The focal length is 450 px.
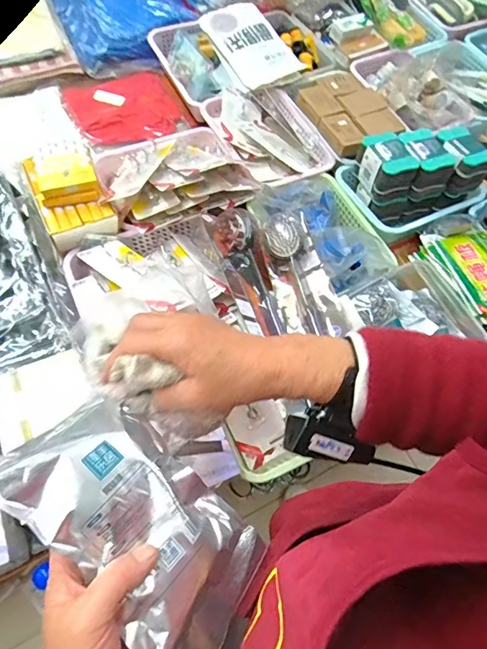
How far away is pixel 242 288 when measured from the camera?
0.817 meters

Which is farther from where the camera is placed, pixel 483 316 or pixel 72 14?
pixel 72 14

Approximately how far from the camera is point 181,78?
114.0 cm

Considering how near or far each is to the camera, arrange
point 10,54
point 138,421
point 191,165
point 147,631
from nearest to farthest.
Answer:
1. point 147,631
2. point 138,421
3. point 191,165
4. point 10,54

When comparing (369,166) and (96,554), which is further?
(369,166)

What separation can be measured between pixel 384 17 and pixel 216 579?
65.97 inches

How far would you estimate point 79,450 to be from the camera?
0.988 ft

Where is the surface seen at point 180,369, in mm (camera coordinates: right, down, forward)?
(-46, 33, 333)

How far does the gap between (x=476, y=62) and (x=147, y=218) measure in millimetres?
1109

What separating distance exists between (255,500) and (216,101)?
922 millimetres

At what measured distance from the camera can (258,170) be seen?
1061 mm

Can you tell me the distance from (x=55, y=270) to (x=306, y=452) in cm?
67.6

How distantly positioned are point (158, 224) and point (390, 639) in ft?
2.671

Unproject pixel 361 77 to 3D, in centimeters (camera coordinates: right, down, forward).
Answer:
(32.9, -68.8, 123.3)

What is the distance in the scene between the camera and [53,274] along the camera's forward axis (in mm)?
851

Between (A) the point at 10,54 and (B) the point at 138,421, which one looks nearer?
(B) the point at 138,421

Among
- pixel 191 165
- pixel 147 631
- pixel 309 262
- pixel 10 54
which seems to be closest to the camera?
pixel 147 631

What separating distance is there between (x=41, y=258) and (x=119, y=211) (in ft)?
0.620

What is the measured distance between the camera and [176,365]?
1.090ft

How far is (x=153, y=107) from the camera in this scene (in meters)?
1.185

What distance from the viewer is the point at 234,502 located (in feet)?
2.884

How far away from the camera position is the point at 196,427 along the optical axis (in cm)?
36.7

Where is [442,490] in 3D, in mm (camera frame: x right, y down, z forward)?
(111, 92, 248)
